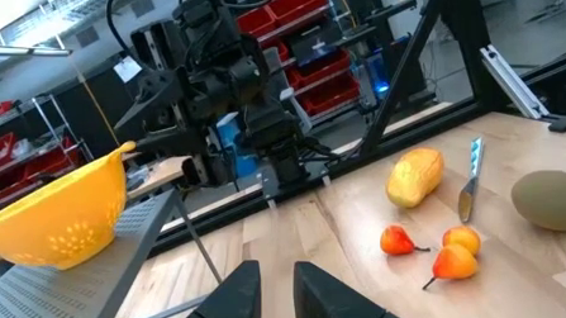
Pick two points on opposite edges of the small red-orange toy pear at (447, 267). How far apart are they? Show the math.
Real span ≈ 2.6 cm
Edge pixels: (442, 248), (450, 278)
Span in the image = sqrt((450 - 442)^2 + (278 - 248)^2) = 31 px
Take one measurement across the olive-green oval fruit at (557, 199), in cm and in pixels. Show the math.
Real span ≈ 5.3 cm
Edge pixels: (557, 171), (557, 229)
Span in the image = 229 - 171 = 58 px
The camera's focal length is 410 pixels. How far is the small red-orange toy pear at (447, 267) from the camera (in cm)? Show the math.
Distance from the camera = focal length * real span / span in the image = 410 * 2.6 / 31 = 34.4 cm
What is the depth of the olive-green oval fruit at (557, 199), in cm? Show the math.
Distance from the camera = focal length * real span / span in the image = 410 * 5.3 / 58 = 37.5 cm
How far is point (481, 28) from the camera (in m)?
0.67
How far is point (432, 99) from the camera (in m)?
3.93
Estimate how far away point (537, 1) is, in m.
4.71
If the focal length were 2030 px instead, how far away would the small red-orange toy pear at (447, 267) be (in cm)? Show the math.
Distance from the camera = focal length * real span / span in the image = 2030 * 2.6 / 31 = 170.3 cm
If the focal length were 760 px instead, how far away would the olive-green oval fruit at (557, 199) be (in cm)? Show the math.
Distance from the camera = focal length * real span / span in the image = 760 * 5.3 / 58 = 69.4 cm
